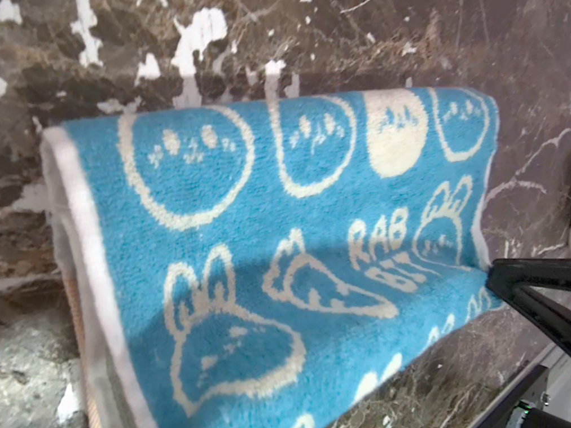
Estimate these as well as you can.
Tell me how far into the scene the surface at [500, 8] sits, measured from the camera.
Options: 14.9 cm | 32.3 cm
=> 32.3 cm
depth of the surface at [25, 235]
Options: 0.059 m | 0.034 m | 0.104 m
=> 0.104 m
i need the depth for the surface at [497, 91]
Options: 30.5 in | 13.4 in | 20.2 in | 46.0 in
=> 13.4 in
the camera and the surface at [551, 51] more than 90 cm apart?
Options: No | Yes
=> No
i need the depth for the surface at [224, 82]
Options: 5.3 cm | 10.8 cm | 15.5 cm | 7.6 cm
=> 15.5 cm
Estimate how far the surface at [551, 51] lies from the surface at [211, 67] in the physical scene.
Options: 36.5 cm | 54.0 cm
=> 36.5 cm
